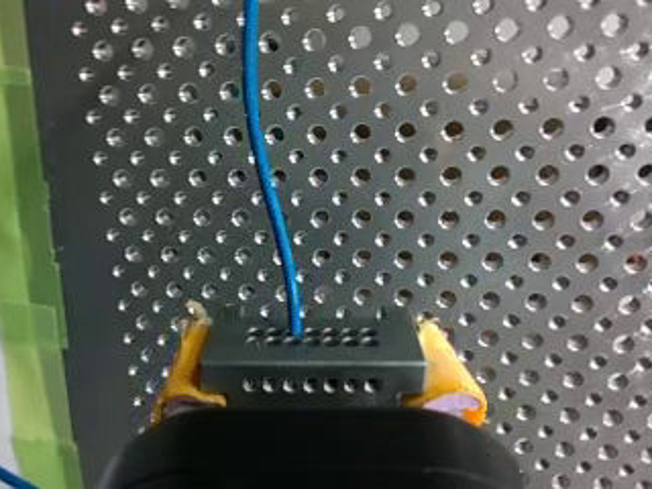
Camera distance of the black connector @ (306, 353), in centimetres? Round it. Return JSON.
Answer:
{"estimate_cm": 11}
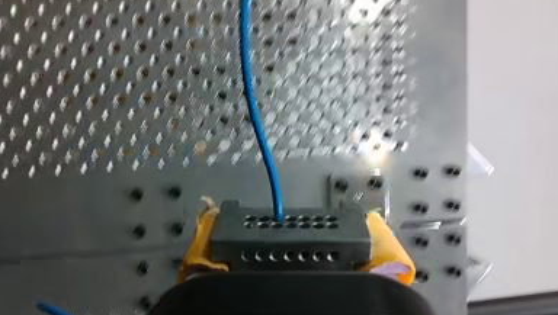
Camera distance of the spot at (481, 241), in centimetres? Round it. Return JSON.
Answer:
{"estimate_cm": 43}
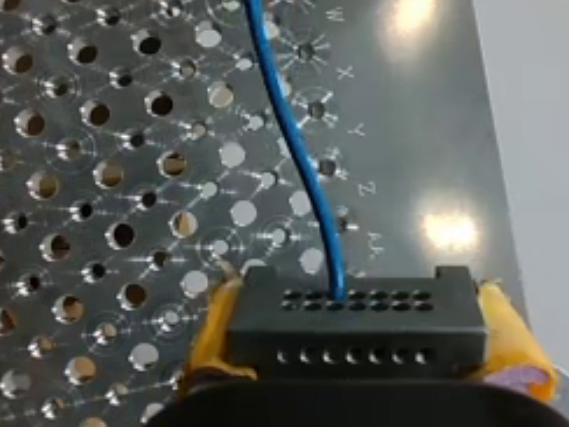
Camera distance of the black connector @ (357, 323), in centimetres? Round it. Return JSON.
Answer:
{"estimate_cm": 11}
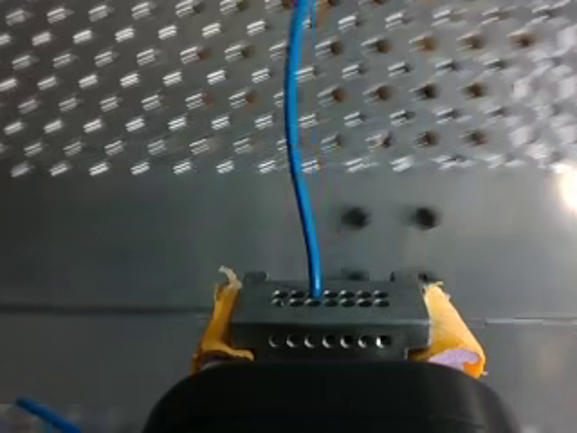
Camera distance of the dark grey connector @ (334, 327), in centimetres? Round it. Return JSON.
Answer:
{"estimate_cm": 11}
